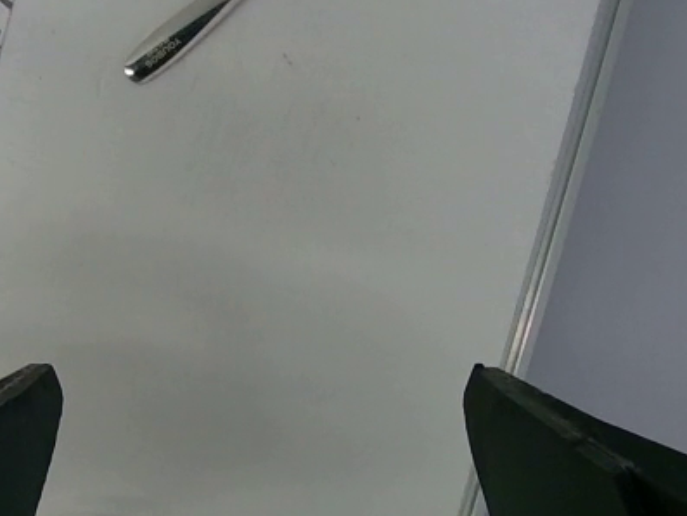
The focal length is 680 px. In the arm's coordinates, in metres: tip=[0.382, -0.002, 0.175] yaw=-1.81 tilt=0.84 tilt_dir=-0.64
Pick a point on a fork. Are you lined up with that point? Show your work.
Fork: pixel (146, 63)
Spot straight below the gripper: (112, 296)
Error right in the image ≈ 0.016 m
Error up in the image ≈ 0.103 m
Image right, in the arm's axes = (cos(yaw), sin(yaw)) = (cos(-1.81), sin(-1.81)) = (-0.237, -0.972)
Image up, in the arm's axes = (-sin(yaw), cos(yaw)) = (0.972, -0.237)
Move = error right × image right + error up × image up = 0.016 × (-0.237, -0.972) + 0.103 × (0.972, -0.237) = (0.096, -0.040) m
Goal = tip + move = (0.382, -0.002) + (0.096, -0.040) = (0.478, -0.042) m
Distance to move = √(0.096² + (-0.040)²) = 0.104 m
Lined up (within 0.02 m)? 0.104 ≥ 0.02, so no
